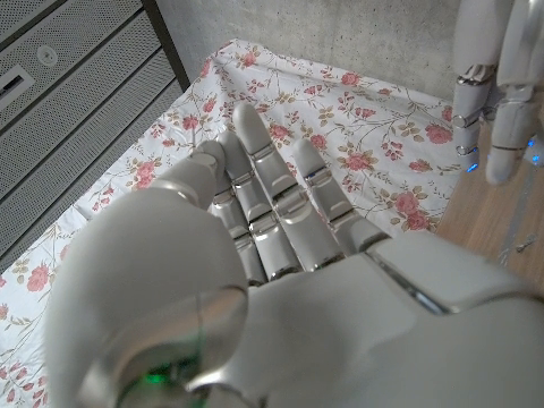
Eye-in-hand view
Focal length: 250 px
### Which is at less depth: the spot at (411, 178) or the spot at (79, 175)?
the spot at (411, 178)

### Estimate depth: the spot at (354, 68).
976 millimetres

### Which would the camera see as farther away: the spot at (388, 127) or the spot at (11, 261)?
the spot at (11, 261)

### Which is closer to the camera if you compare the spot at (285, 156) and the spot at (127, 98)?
the spot at (285, 156)

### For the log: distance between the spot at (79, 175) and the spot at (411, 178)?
1574 millimetres

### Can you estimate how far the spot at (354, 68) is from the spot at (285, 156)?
495 millimetres

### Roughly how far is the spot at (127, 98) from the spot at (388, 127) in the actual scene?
1383 millimetres

